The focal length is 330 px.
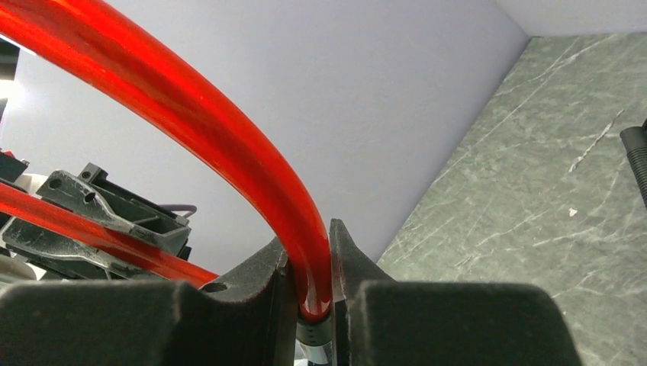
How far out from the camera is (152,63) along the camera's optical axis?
0.203ft

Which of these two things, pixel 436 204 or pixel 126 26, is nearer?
pixel 126 26

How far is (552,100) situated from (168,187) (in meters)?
0.779

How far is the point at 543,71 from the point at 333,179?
18.41 inches

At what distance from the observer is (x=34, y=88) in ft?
2.085

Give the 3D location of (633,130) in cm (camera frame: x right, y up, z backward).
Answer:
(37.2, 6.3, -40.0)

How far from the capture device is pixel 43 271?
0.246 meters

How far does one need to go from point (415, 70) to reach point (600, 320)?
531 millimetres

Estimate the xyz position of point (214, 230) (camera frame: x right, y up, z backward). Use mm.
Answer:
(-272, -117, -783)

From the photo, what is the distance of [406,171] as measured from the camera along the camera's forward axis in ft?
2.561

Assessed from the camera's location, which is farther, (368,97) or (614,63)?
(368,97)

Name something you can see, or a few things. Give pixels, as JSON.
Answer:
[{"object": "cable", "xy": [191, 114]}]

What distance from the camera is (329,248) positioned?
0.104m

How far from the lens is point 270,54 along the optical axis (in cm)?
65.7

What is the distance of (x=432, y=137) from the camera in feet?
2.496

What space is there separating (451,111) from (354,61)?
0.249m

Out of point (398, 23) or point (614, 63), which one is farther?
point (398, 23)

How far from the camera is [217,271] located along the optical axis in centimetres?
82.0
